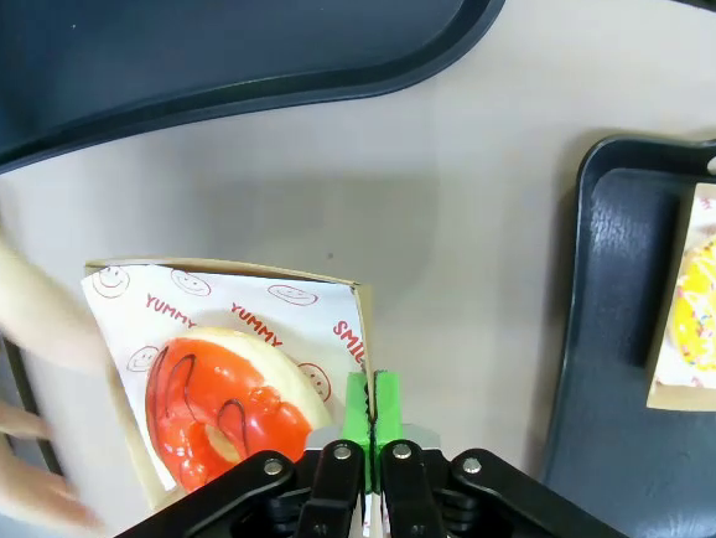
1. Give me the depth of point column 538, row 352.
27.6 centimetres
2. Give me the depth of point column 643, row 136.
21.0 centimetres
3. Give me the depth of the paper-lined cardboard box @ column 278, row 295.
14.3 centimetres
